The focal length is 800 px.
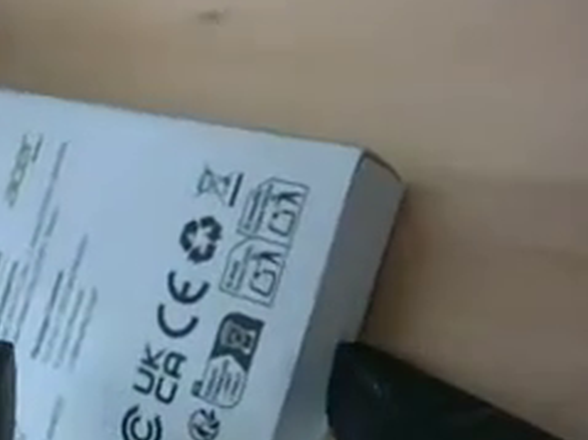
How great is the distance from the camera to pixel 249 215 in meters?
0.109

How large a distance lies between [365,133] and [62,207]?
1.88 inches

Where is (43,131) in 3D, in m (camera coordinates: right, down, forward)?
(-0.042, -0.015, 0.129)

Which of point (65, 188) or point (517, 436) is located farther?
point (65, 188)

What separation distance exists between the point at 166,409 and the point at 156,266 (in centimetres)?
2.0

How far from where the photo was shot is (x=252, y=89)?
13.1 cm

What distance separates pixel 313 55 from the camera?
4.96 inches

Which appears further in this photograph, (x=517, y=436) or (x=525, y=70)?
(x=525, y=70)

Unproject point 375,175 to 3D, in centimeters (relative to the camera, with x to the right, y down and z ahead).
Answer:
(1.0, -0.6, 10.7)

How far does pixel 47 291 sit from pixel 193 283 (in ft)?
0.090

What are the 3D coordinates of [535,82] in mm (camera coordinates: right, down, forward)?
(29, -17, 111)

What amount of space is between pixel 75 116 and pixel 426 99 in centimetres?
5.4

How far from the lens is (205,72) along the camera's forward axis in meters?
0.135

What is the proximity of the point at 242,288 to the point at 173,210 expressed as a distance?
1.7 cm

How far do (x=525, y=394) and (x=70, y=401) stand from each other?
6.2 centimetres

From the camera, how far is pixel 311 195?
0.344 feet

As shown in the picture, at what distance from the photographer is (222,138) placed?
0.371ft

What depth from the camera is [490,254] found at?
109 millimetres

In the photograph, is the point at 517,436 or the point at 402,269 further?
the point at 402,269

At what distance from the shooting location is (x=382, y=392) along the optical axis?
95 mm

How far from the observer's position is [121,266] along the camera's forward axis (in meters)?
0.117
